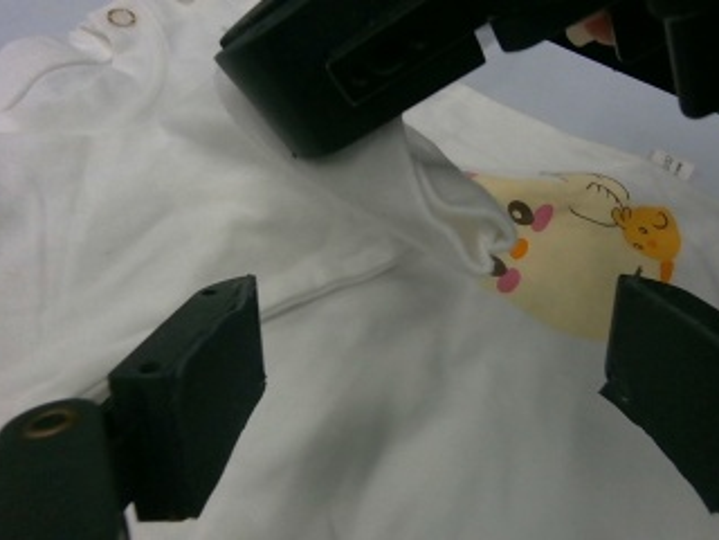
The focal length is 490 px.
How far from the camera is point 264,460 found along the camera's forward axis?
14.8 cm

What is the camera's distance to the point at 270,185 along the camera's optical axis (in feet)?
0.677

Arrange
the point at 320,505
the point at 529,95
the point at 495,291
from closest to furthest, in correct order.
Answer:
the point at 320,505, the point at 495,291, the point at 529,95

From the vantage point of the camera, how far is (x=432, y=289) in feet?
0.616

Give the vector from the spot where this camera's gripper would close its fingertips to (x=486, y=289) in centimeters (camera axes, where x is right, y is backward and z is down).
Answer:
(3.2, -7.7, 0.0)

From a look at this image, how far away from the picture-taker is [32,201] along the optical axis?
0.190 meters

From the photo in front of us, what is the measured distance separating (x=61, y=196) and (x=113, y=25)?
0.104 meters

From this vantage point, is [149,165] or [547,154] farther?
[547,154]

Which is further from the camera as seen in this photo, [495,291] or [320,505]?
[495,291]

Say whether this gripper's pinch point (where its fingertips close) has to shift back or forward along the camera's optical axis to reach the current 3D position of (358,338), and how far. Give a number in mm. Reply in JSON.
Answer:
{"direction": "forward", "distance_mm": 61}

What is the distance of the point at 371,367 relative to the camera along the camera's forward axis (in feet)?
0.551

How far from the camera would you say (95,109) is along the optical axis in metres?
0.216

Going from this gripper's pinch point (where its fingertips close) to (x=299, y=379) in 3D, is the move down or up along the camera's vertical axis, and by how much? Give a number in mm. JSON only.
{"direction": "down", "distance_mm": 28}

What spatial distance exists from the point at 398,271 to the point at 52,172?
5.50 inches

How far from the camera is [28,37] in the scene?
248 mm

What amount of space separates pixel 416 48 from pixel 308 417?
0.117 meters

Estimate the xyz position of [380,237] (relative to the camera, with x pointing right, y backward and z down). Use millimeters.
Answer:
(9, -199, -13)

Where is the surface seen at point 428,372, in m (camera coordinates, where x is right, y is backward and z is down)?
(0.024, -0.169, 0.036)

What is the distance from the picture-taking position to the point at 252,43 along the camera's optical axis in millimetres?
78

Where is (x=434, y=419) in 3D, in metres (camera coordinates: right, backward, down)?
(0.025, -0.161, 0.050)

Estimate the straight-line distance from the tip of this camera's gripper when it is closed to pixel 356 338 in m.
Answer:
0.066

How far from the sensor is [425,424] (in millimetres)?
160

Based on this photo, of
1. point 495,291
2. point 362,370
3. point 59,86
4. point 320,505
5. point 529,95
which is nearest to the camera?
point 320,505

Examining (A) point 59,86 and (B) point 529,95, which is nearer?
(A) point 59,86

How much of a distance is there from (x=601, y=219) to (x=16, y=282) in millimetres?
231

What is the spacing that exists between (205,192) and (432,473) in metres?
0.137
